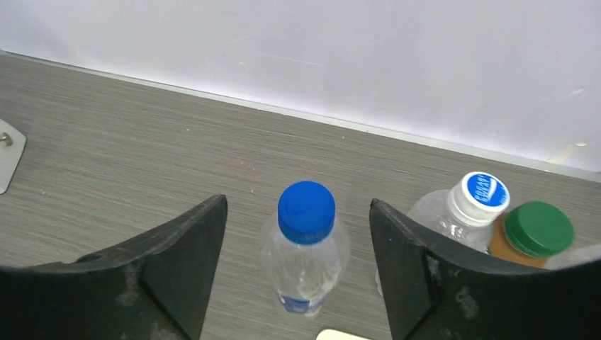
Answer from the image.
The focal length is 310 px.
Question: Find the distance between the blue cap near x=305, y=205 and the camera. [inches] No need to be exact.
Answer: 6

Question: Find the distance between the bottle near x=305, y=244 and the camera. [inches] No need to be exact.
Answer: 6

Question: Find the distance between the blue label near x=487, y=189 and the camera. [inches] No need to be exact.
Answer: 8

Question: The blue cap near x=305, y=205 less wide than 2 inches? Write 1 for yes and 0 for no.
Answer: 1

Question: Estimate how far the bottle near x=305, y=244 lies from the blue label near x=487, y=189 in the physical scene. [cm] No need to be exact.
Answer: 12

